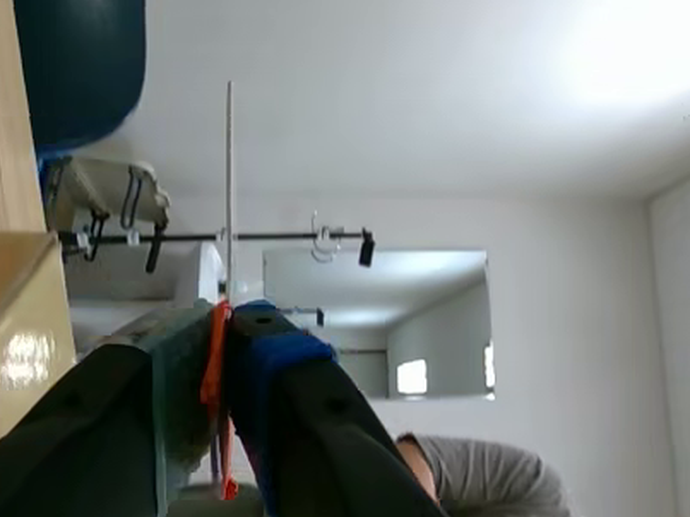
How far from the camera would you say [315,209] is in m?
2.597

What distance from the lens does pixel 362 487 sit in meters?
0.073

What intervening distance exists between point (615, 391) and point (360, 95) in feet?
4.952

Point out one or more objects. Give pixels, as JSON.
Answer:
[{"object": "grey shirt", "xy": [481, 497]}]

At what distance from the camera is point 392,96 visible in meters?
1.878

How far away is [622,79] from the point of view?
6.001 feet

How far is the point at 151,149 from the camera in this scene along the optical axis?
2.110 metres

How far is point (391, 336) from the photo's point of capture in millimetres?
3090

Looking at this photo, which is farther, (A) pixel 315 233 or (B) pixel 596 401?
(B) pixel 596 401

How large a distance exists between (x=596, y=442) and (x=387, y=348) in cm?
96.5

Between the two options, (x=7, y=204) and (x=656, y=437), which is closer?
(x=7, y=204)

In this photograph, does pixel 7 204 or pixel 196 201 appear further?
pixel 196 201

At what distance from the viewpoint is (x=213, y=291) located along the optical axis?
7.768 feet

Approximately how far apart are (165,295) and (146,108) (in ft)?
2.583

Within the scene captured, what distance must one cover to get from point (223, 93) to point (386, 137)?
0.547 meters

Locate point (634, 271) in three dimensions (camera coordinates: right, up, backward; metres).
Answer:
(1.096, -0.052, -2.647)

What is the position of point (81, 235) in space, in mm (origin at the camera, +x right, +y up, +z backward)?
(-750, 67, -1857)

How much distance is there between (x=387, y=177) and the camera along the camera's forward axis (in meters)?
2.420
